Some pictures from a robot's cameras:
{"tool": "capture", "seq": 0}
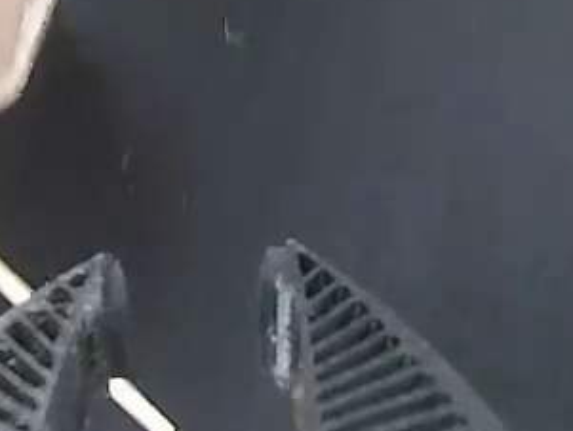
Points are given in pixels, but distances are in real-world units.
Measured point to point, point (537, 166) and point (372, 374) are 292 mm apart.
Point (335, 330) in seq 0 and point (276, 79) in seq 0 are 244 mm apart.
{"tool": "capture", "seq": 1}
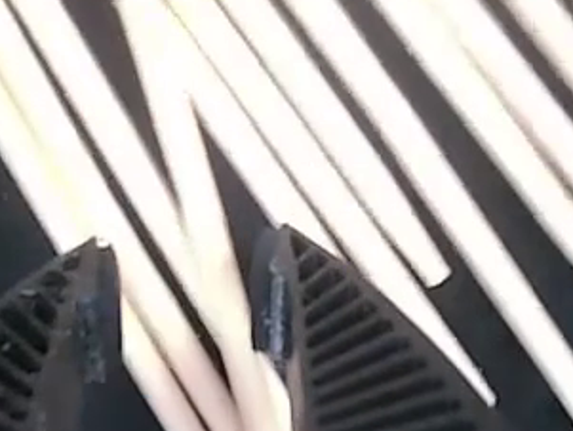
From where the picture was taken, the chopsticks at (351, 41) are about 130 mm away.
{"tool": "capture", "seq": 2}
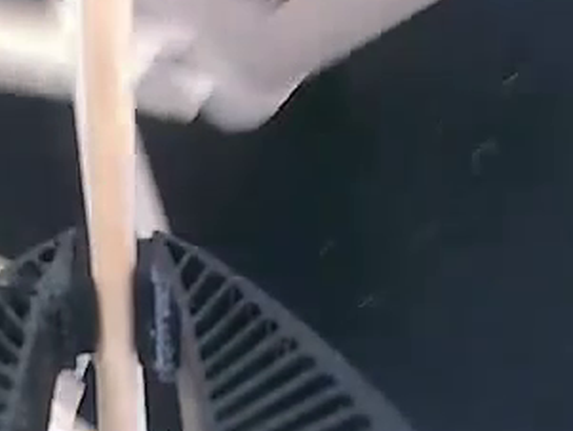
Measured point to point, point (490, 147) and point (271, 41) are 115 mm apart.
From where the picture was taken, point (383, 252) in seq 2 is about 305 mm away.
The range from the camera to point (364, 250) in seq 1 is 143 mm.
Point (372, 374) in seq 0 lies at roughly 104 mm from the camera.
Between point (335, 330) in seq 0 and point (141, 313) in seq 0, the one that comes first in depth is point (335, 330) in seq 0.
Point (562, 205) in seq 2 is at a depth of 343 mm.
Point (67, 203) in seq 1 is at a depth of 130 mm.
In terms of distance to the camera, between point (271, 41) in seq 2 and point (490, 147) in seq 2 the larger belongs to point (490, 147) in seq 2.
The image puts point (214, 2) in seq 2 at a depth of 252 mm.
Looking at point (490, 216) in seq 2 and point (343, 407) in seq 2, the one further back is point (490, 216) in seq 2.
